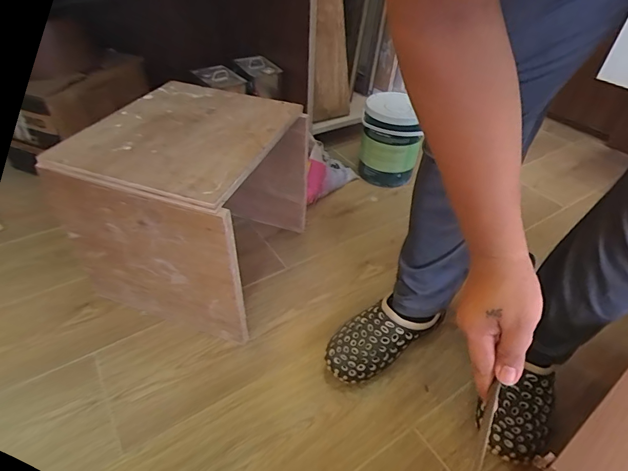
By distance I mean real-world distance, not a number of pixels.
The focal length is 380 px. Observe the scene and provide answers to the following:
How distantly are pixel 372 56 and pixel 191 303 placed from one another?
994mm

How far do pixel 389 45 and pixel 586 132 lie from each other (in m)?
0.733

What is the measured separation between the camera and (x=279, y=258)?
873mm

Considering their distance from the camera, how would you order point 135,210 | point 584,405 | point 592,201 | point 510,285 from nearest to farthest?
point 510,285 → point 135,210 → point 584,405 → point 592,201

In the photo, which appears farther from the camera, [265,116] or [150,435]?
[265,116]

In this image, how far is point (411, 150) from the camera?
1055 millimetres

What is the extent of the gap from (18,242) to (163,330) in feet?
1.490

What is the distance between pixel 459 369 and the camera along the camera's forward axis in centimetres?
69.6

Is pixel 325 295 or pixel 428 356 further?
pixel 325 295

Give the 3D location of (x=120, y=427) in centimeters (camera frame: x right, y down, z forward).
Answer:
(-30.0, 29.8, 59.2)

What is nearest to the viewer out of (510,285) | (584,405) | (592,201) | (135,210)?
(510,285)

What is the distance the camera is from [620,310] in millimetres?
495

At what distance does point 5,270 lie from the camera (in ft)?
2.644

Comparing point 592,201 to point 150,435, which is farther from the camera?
point 592,201

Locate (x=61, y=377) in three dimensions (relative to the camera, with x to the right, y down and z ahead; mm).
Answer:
(-429, 242, 648)

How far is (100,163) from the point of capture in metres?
0.543

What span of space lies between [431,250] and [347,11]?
2.675 feet

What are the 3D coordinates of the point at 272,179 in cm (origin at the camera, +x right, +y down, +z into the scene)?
(-9.6, -12.9, 87.4)

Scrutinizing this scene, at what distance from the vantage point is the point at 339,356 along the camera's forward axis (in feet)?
2.123

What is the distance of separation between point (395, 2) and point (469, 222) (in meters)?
0.205

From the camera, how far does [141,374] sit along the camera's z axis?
0.655m

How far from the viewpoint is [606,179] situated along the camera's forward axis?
1.190 meters

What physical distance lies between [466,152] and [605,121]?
1.309 m
